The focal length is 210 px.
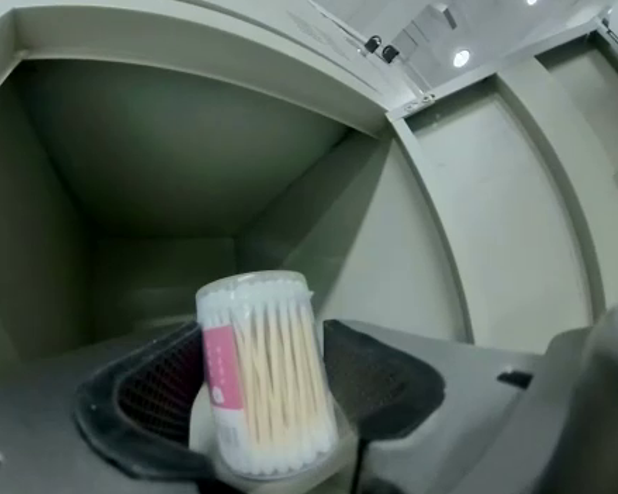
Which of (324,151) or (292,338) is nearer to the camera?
(292,338)

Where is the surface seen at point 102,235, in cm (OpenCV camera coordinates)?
(-36.4, -1.1, 26.9)

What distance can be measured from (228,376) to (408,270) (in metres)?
0.159

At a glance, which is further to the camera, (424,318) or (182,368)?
(424,318)

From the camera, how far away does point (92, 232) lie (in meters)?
0.240

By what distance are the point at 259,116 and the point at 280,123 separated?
2.2cm

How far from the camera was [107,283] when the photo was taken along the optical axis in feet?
0.923

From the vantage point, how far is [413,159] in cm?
14.4

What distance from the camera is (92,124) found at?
0.087m

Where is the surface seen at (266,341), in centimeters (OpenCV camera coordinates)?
(-1.6, 3.8, 8.0)

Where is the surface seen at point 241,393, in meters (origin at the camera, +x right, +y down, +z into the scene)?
(-0.025, 0.060, 0.075)

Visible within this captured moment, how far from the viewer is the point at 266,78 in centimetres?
9.6

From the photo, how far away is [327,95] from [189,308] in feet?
1.365

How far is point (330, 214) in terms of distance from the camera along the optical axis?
0.245m

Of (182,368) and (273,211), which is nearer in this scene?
(182,368)

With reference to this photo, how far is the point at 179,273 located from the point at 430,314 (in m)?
0.410

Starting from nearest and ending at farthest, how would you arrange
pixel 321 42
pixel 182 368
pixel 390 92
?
pixel 182 368 < pixel 321 42 < pixel 390 92

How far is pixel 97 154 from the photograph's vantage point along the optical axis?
0.114 metres

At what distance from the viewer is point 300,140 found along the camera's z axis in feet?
0.648

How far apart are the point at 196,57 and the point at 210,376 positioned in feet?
0.496

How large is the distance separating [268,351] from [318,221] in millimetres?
196

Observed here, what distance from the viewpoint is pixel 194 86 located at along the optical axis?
9.9 centimetres

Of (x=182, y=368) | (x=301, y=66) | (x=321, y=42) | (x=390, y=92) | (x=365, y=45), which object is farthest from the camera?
(x=365, y=45)
